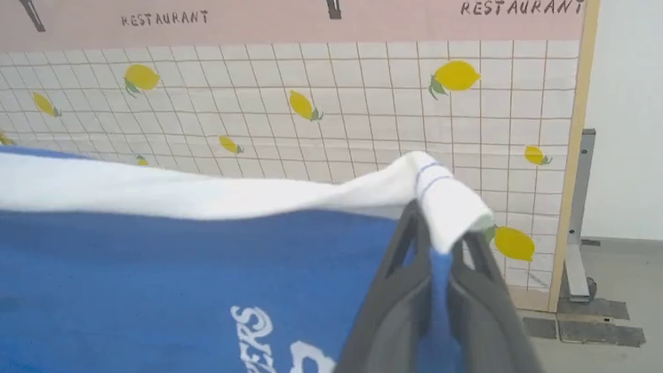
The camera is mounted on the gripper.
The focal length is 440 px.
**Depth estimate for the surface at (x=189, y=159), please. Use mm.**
995 mm

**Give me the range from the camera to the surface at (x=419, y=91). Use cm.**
71.1 cm

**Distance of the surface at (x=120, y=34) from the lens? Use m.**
0.858 m

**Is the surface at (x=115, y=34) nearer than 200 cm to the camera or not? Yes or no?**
Yes

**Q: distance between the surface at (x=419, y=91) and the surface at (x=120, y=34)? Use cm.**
55.0 cm

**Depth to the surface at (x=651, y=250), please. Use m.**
0.912 m

